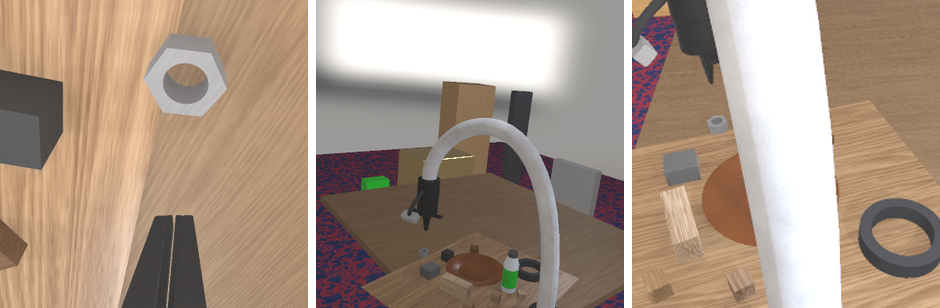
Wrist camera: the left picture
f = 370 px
### Camera distance of the nut located at (178, 93), in inches? A rough figure will do. Don't use digits.
Seven inches.

### Camera distance of the block located at (14, 119), in inches? A rough figure will do. Don't use digits.
Six inches.

### hand lined up w/ the block located at (14, 119) to within 1 inch? Reply YES or NO.
NO.

